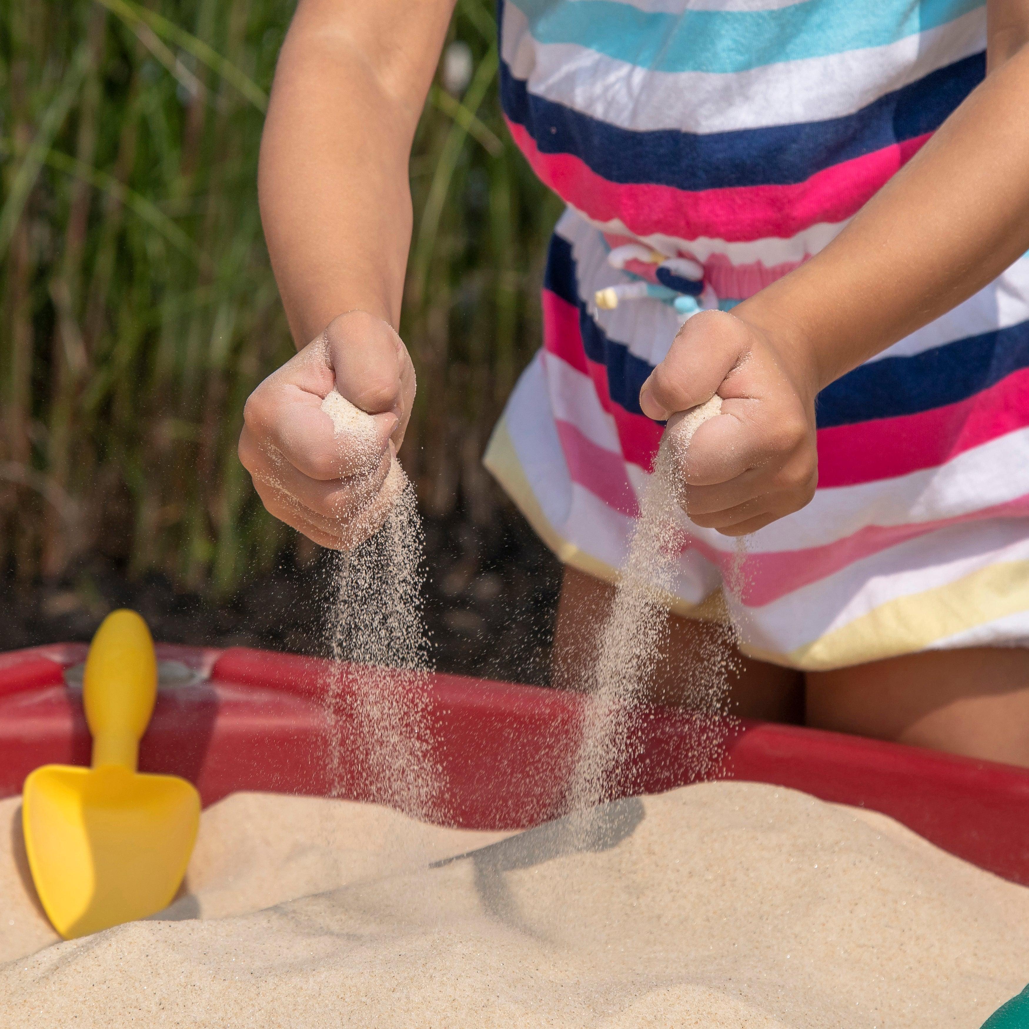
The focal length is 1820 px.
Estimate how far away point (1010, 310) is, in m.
0.735
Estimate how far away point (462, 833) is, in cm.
79.7
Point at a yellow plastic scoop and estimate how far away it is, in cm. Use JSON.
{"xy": [108, 802], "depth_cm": 78.1}
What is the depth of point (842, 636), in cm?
77.8
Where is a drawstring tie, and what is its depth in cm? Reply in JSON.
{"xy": [667, 285], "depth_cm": 77.5}
